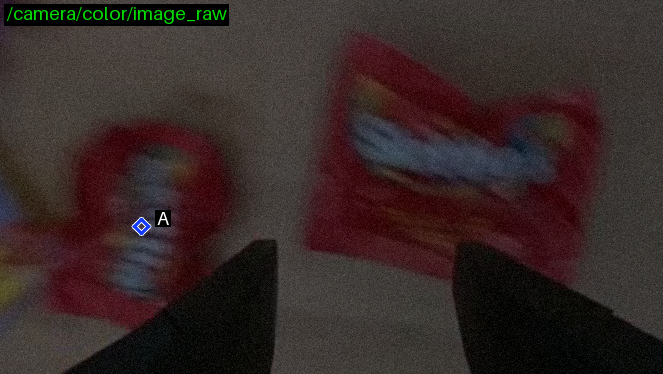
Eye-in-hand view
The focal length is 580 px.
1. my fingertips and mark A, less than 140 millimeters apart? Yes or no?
Yes.
